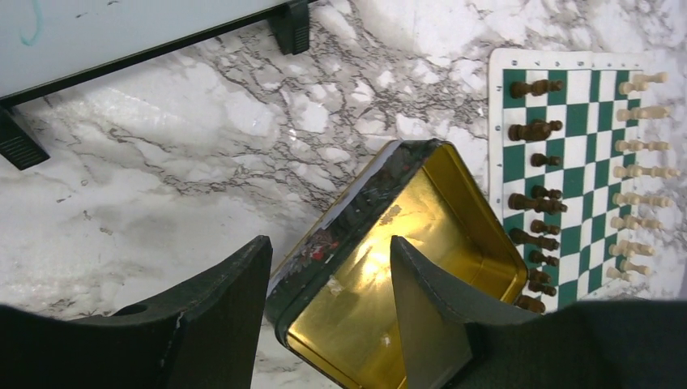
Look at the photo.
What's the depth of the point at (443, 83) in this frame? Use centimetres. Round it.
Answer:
Around 30 cm
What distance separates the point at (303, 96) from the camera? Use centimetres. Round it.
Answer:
Around 24 cm
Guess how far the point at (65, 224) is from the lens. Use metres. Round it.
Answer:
Around 0.18 m
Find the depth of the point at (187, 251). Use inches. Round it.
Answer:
Around 9 in
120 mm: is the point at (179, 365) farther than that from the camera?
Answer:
Nope
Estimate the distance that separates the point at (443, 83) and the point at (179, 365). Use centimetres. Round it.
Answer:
Around 29 cm
